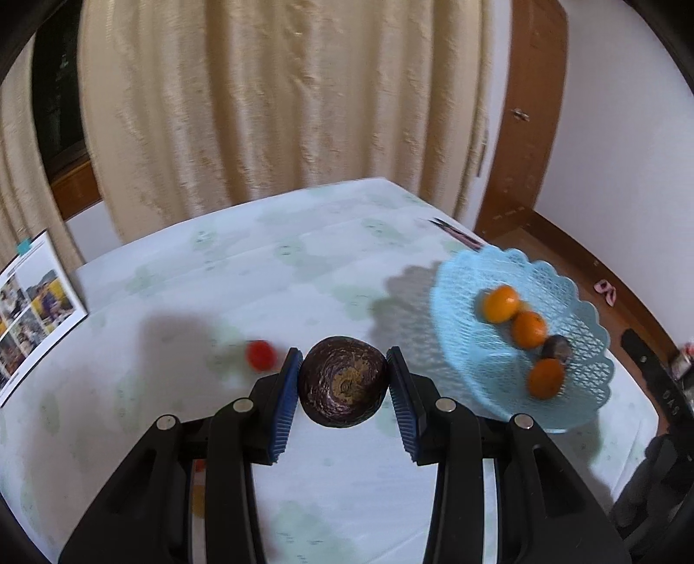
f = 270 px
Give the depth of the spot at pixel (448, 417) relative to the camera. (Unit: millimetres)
69 mm

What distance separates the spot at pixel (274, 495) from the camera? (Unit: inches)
5.6 in

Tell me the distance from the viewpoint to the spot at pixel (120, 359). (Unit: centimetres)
20.9 cm

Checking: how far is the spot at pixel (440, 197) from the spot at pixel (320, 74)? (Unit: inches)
23.9 in

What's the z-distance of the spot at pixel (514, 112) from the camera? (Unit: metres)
1.012 m

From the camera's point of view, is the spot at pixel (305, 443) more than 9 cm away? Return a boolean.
true

